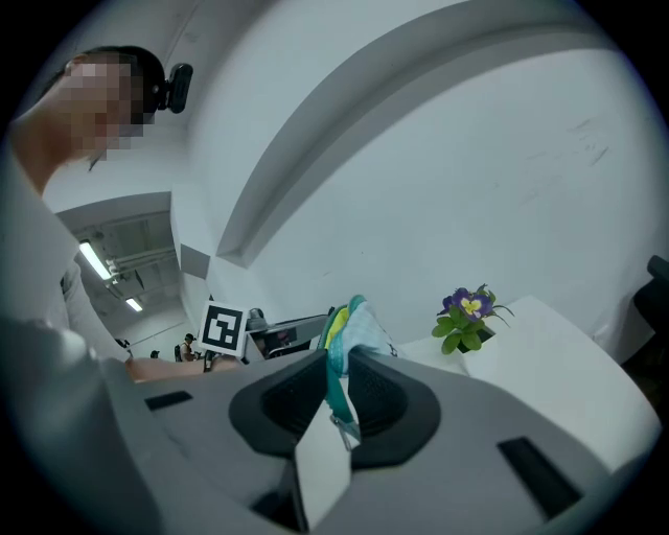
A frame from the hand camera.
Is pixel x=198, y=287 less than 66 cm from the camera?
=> Nope
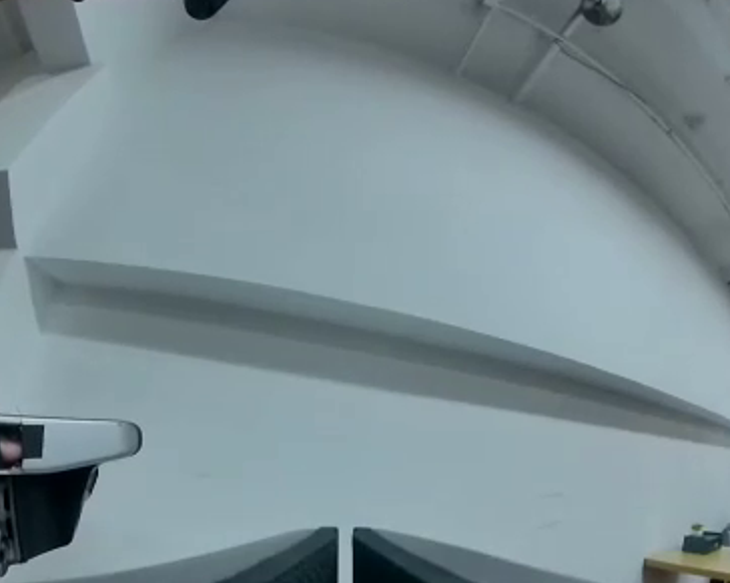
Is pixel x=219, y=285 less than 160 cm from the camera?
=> Yep
